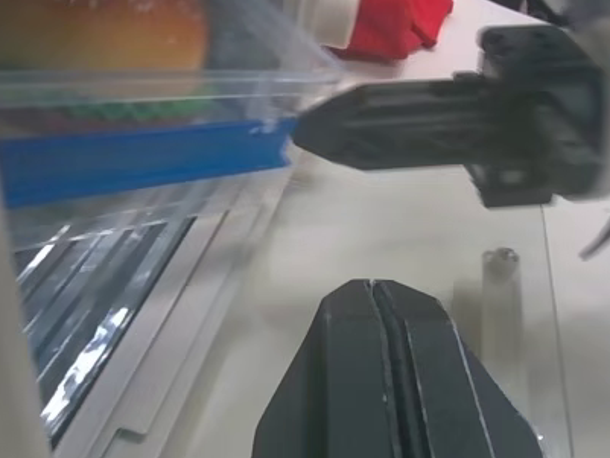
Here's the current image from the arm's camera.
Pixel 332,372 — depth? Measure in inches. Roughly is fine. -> I'd say 3 inches.
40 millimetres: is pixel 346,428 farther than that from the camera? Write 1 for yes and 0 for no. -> 1
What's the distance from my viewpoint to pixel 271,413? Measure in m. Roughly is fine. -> Maybe 0.07 metres.
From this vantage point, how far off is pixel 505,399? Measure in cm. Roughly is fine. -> It's 7 centimetres away.
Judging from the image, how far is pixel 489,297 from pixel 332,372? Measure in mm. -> It comes to 256 millimetres.
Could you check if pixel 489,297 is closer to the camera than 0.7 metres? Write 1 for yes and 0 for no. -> 1
